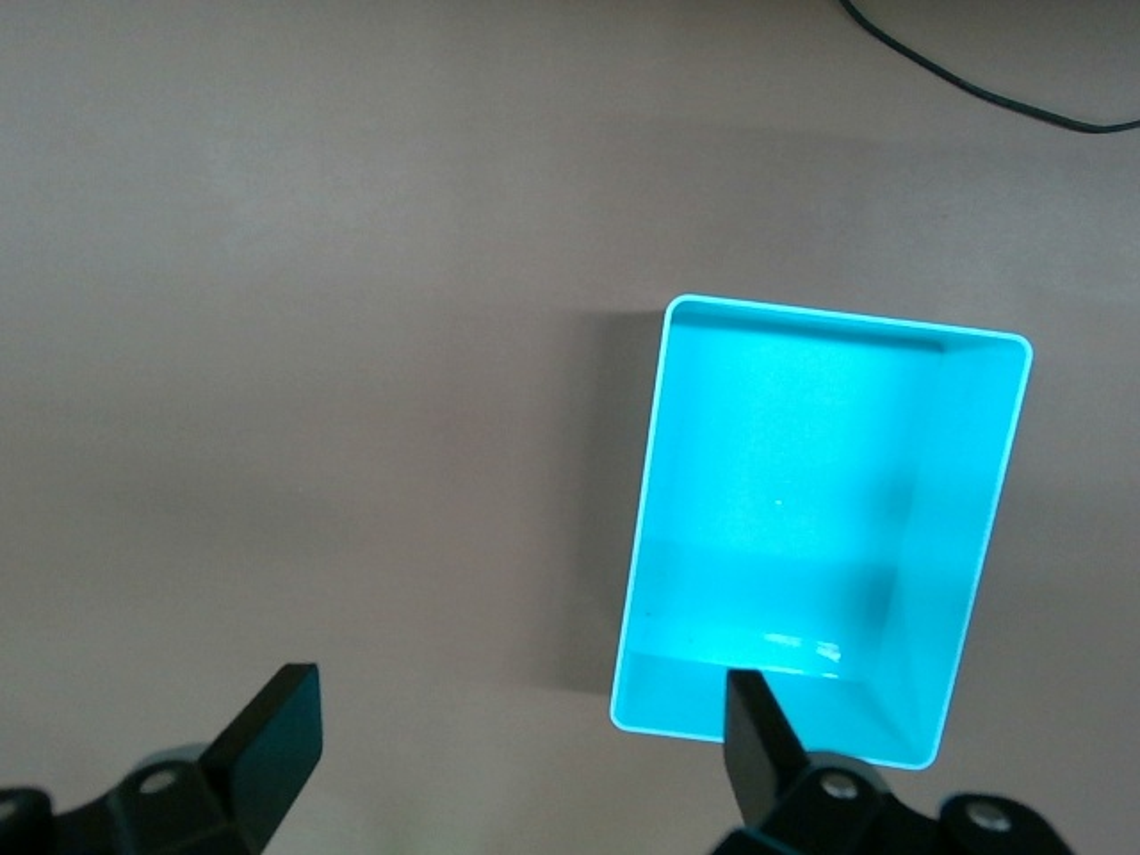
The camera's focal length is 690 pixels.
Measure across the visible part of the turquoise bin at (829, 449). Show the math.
Real size ~ 24.1 cm
Edges: (640, 507), (984, 555)
Apparent size = sqrt((984 - 640)**2 + (555 - 507)**2) = 347 px
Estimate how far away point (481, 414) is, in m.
0.552
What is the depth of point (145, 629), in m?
0.603
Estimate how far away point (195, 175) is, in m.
0.536
